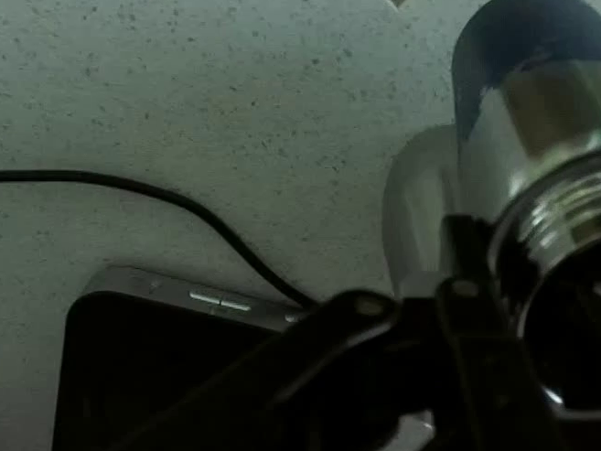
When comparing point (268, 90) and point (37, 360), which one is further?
point (37, 360)

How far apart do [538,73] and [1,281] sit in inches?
15.63

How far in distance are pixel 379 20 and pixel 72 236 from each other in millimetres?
237

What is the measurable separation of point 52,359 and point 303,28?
300mm

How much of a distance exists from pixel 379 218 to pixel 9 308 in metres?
0.26

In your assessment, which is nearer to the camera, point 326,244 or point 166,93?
point 166,93

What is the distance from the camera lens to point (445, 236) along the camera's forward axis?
0.525 feet

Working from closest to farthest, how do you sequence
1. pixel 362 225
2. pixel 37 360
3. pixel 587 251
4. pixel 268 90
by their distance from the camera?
1. pixel 587 251
2. pixel 268 90
3. pixel 362 225
4. pixel 37 360

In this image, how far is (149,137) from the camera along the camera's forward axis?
403 millimetres

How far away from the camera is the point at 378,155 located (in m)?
0.39

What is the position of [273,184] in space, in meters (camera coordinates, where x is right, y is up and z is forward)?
(-0.016, 0.025, 0.409)

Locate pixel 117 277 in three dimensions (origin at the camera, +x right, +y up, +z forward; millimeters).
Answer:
(-112, -32, 432)

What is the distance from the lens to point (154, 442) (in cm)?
9.2

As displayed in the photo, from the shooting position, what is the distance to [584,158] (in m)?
0.14

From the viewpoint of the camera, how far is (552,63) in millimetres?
183

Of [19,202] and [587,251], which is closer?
[587,251]

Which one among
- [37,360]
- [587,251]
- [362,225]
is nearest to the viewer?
[587,251]

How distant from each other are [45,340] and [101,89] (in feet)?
0.64

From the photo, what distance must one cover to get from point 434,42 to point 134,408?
30.4 centimetres

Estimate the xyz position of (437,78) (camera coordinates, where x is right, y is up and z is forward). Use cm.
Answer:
(7.7, 8.2, 36.5)

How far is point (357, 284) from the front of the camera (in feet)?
1.44

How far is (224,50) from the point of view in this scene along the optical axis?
371mm

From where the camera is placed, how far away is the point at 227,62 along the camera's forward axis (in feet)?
1.23
